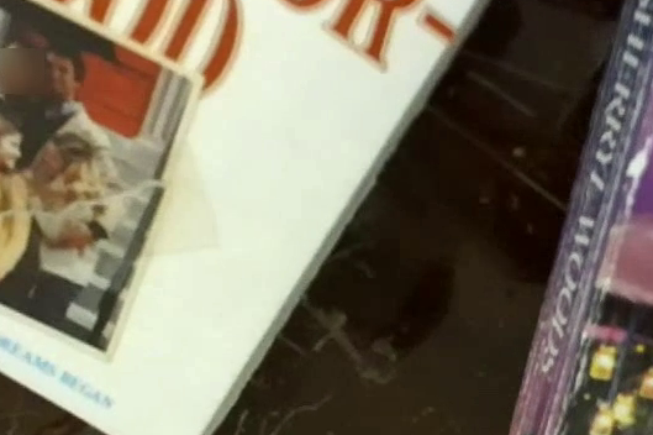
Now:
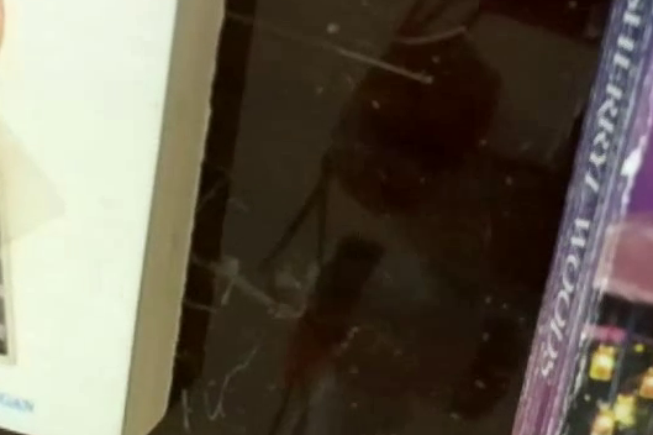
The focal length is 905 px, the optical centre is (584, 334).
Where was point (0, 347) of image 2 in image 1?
[101, 343]
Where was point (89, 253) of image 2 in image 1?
[226, 290]
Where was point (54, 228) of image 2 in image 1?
[202, 258]
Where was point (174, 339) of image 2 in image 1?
[256, 366]
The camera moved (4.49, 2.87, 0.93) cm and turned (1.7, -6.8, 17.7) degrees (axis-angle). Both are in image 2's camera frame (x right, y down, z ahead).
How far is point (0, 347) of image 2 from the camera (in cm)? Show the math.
Same point in image 1: (101, 343)
Lens distortion: small
Without the rotation = (101, 343) rotated by (-1.7, 6.8, -17.7) degrees = (256, 492)
Shift in x = 256 - 0 = 256 px
Pixels from centre = 256 - 584 = -328 px
Depth = (focal length * move right - pixels from centre * move ahead) / shift = (905 * 4.49 - (-328) * 0.93) / 256 = (4063.45 - (-305.04)) / 256 = 4368.49 / 256 = 17.1 cm
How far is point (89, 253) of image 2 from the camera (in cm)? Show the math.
Same point in image 1: (226, 290)
Lens distortion: small
Without the rotation = (226, 290) rotated by (-1.7, 6.8, -17.7) degrees = (351, 408)
Shift in x = 351 - 89 = 262 px
Pixels from centre = 351 - 584 = -233 px
Depth = (focal length * move right - pixels from centre * move ahead) / shift = (905 * 4.49 - (-233) * 0.93) / 262 = (4063.45 - (-216.69)) / 262 = 4280.14 / 262 = 16.3 cm
